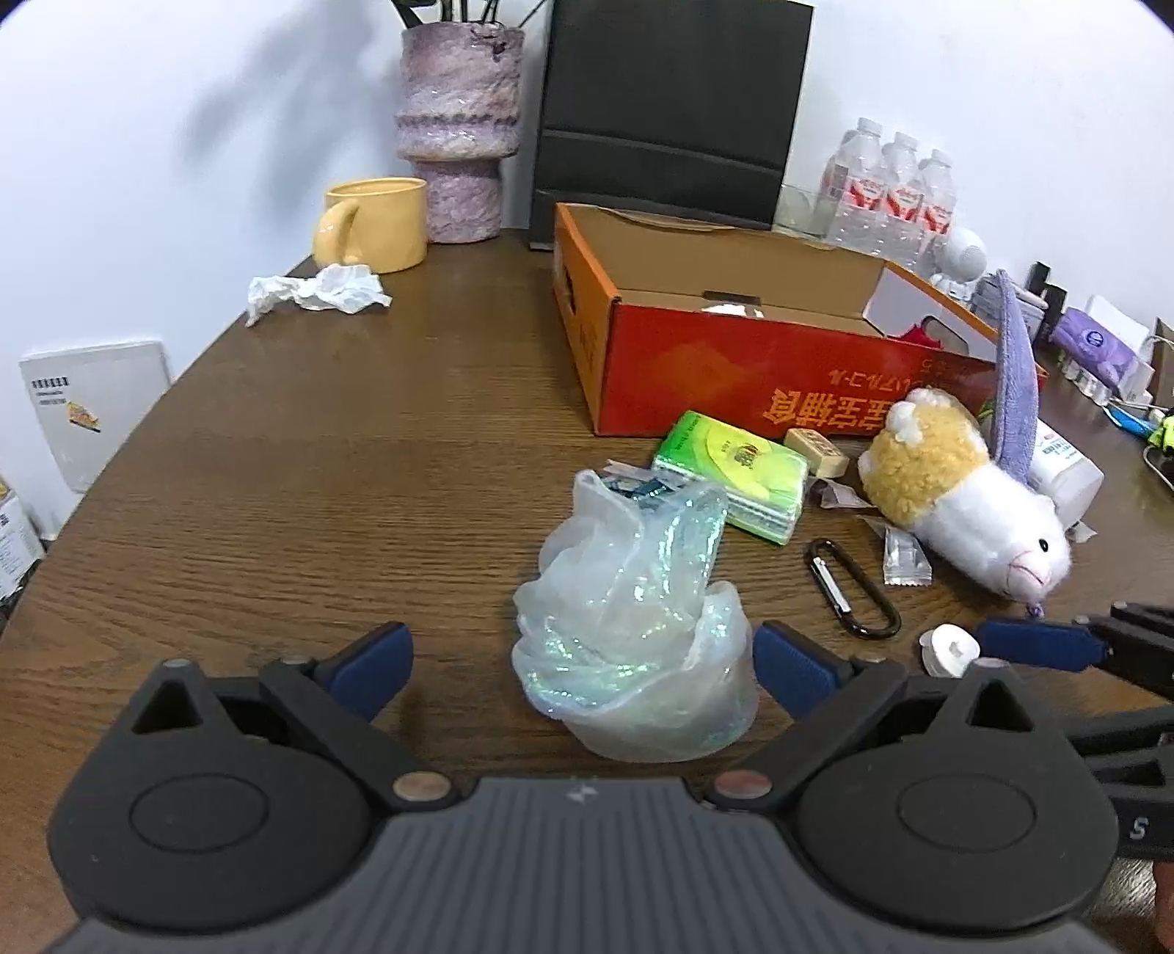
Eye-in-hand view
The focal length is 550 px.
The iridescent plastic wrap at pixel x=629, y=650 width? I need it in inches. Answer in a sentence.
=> A gripper closing on the iridescent plastic wrap at pixel x=629, y=650 needs an opening of about 2.3 in.
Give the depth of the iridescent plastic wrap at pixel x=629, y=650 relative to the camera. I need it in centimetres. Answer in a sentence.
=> The iridescent plastic wrap at pixel x=629, y=650 is at a depth of 12.4 cm.
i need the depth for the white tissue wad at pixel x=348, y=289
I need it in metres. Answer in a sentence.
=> The white tissue wad at pixel x=348, y=289 is at a depth of 0.370 m.
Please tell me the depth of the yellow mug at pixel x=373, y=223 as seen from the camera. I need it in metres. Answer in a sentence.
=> From the viewpoint of this photo, the yellow mug at pixel x=373, y=223 is 0.405 m away.
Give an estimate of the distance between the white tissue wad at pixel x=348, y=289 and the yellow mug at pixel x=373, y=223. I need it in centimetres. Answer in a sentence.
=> In the real scene, the white tissue wad at pixel x=348, y=289 and the yellow mug at pixel x=373, y=223 are separated by 8.4 cm, point to point.
